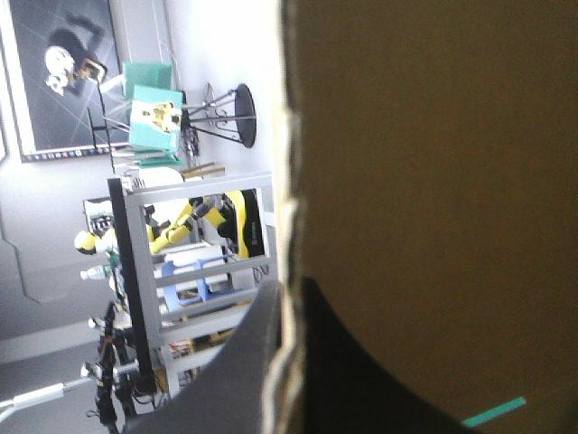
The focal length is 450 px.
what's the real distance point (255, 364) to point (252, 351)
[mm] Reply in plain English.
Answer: About 5 mm apart.
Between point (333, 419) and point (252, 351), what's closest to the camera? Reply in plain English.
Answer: Point (333, 419) sits closer.
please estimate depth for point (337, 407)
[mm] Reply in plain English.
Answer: That's 64 mm.
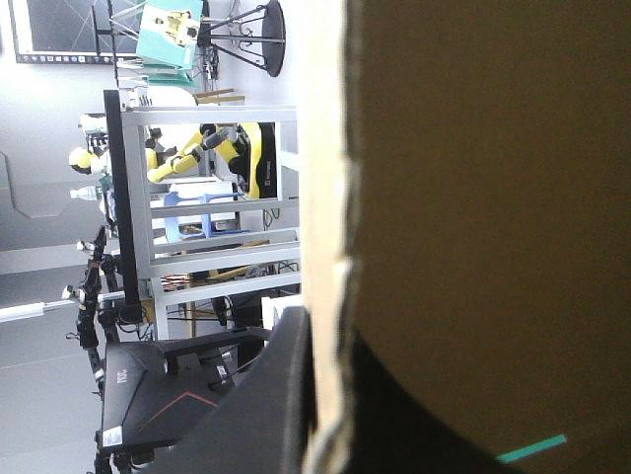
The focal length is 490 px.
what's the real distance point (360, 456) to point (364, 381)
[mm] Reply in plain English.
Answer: About 21 mm apart.
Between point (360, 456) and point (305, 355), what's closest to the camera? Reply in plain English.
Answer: Point (360, 456) sits closer.
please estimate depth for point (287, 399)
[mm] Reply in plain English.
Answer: That's 76 mm.
